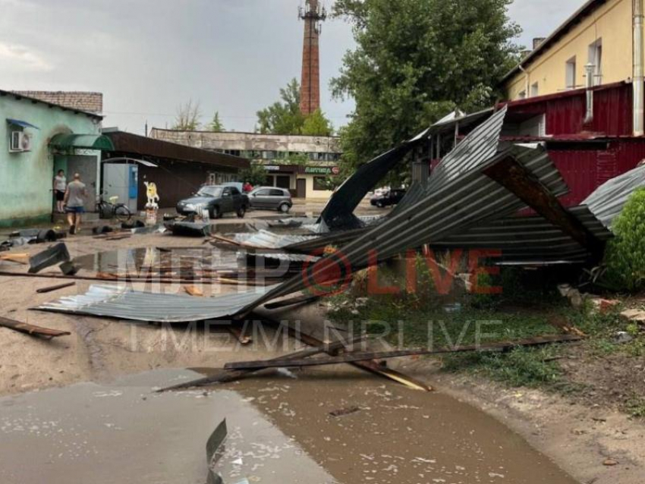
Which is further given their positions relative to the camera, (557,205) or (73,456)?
(557,205)

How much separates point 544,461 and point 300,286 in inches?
125

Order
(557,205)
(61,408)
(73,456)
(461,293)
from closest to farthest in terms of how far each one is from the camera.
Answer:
(73,456) → (61,408) → (557,205) → (461,293)

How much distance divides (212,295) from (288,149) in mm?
51384

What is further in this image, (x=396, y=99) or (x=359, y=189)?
(x=396, y=99)

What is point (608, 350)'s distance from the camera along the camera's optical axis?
5305 millimetres

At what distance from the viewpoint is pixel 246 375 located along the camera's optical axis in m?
5.76

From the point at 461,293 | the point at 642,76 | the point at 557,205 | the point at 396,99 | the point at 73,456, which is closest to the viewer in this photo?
the point at 73,456

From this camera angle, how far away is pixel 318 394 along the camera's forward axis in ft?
17.7

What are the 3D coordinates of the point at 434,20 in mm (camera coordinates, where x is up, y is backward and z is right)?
(8162, -22359, 4130)

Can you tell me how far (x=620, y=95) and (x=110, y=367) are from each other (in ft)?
39.2

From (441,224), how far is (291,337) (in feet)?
6.89

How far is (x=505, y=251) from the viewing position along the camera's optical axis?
7.80 m

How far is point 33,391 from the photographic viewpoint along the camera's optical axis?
17.5 ft

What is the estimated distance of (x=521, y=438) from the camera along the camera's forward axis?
441 cm

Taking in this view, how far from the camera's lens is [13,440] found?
4.36 m

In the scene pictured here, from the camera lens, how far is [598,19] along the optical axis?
15266 millimetres

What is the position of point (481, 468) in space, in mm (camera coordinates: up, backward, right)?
(-1492, -3990, 1047)

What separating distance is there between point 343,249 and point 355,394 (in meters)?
1.56

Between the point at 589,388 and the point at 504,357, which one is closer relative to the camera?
the point at 589,388

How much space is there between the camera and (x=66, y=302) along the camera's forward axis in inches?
292

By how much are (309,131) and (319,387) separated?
69.6 meters

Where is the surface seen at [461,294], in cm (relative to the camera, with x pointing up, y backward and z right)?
(-70, -802, 184)
